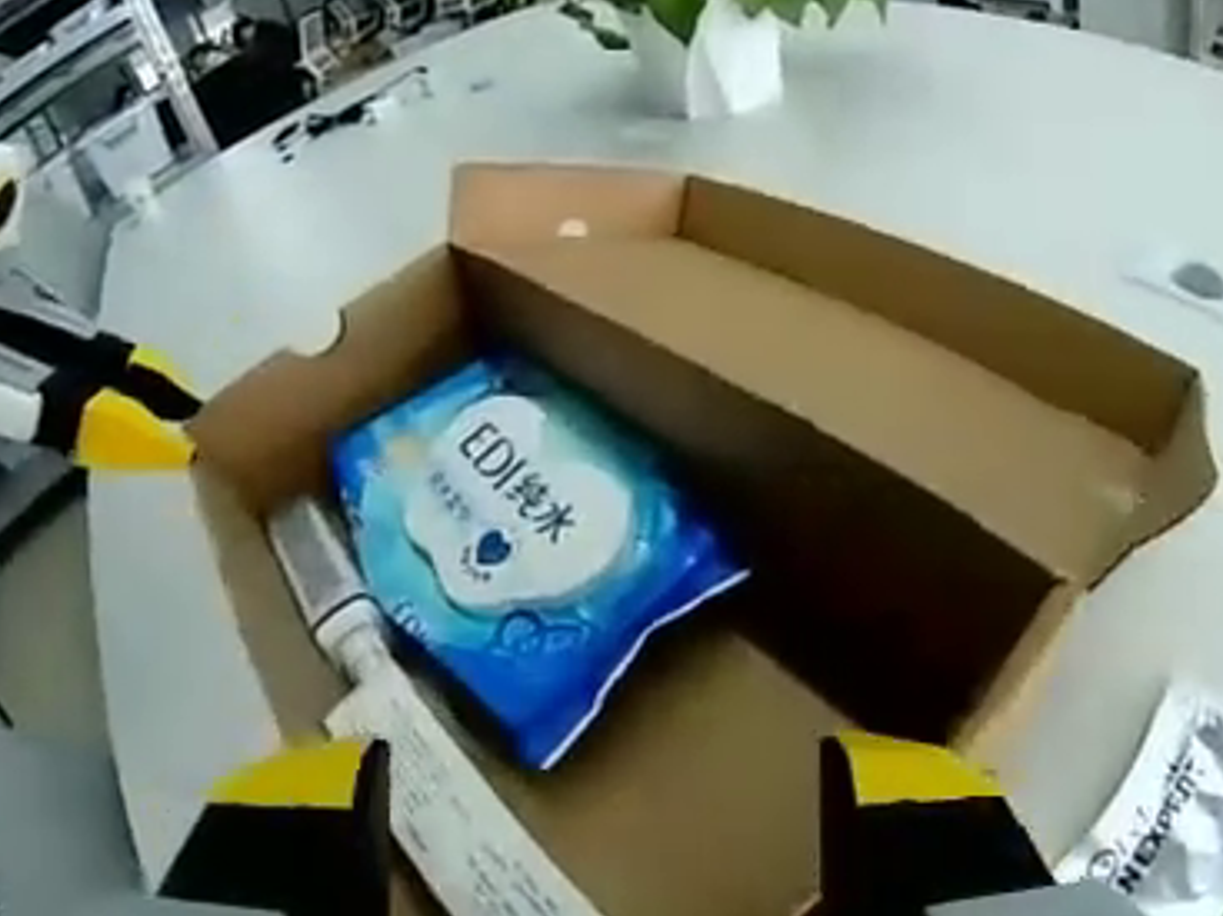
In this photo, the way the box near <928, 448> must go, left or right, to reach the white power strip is right.
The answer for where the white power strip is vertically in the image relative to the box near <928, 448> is up.
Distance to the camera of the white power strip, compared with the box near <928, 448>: farther.
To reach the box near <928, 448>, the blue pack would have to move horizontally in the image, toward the right.
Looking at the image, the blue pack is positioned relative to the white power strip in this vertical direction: down.
